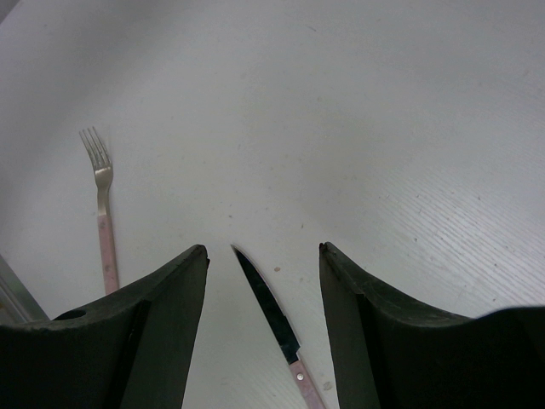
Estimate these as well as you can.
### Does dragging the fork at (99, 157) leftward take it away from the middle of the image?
yes

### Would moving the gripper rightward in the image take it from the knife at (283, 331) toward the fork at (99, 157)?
no

